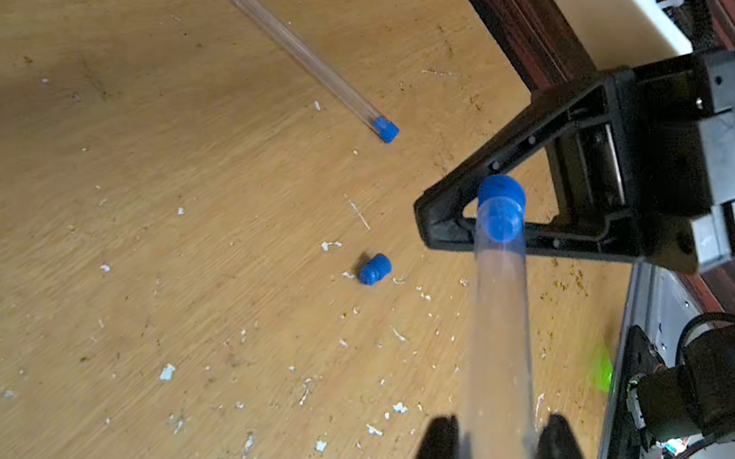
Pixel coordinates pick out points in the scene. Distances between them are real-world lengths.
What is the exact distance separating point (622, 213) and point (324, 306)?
227 mm

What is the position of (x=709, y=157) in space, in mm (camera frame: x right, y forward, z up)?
(110, 142, 21)

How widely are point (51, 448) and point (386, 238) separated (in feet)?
0.72

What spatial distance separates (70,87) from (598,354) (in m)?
0.50

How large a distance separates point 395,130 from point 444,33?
21.3 centimetres

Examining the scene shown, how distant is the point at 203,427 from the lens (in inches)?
11.47

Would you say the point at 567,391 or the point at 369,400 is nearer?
the point at 369,400

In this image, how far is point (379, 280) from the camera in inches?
15.34

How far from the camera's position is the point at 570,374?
0.48m

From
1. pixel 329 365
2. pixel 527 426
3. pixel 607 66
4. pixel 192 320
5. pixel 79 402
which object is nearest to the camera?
pixel 527 426

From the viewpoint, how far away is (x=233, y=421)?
0.30 metres

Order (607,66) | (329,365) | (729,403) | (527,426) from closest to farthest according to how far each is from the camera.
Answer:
1. (527,426)
2. (607,66)
3. (329,365)
4. (729,403)

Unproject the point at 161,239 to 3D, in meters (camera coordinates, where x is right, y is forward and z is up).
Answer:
(-0.105, 0.311, -0.002)

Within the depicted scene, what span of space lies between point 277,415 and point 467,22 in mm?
502

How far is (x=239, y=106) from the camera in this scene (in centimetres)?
37.2

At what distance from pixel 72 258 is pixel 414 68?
34.3 centimetres

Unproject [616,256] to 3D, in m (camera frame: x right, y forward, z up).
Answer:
(0.090, 0.170, -0.010)

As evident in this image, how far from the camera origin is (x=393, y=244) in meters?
0.41

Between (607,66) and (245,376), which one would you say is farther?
(245,376)

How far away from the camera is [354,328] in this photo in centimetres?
36.3

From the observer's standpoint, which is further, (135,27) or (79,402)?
(135,27)

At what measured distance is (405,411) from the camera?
1.195ft

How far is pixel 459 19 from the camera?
619 mm
